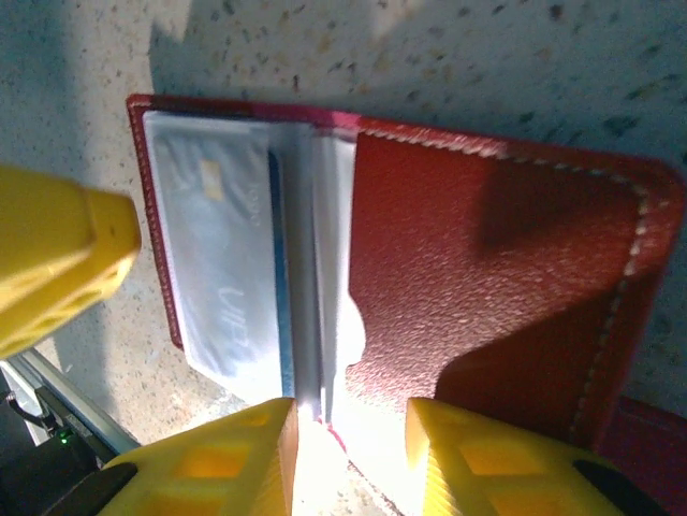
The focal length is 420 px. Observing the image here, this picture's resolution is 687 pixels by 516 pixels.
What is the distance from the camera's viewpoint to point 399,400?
107 mm

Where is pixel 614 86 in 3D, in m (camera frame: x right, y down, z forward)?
(0.043, -0.028, 0.067)

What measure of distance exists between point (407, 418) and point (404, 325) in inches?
0.82

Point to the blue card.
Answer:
(280, 280)

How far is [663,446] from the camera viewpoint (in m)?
0.079

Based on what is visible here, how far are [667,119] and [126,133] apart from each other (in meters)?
0.172

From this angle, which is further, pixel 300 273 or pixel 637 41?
pixel 300 273

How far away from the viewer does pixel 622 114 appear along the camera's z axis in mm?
67

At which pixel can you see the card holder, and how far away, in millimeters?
(483,269), 82 millimeters

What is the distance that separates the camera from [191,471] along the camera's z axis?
0.069 meters

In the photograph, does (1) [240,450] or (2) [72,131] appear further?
(2) [72,131]

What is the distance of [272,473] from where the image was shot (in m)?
0.066

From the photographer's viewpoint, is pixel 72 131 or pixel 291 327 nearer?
pixel 291 327

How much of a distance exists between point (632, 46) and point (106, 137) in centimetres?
18.3

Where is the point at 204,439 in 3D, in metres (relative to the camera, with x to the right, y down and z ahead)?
(-0.024, 0.030, 0.071)

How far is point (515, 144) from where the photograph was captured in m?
0.073

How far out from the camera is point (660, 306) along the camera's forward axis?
0.073 m

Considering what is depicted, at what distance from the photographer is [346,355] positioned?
11.4 centimetres
